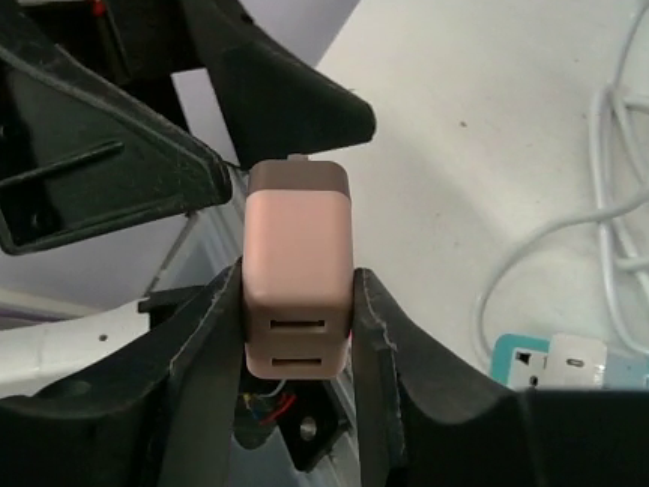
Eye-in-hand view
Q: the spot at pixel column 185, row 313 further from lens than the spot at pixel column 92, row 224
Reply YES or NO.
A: NO
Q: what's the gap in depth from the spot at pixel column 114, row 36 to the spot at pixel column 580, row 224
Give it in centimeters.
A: 15.8cm
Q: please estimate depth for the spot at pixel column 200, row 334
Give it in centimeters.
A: 10.0cm
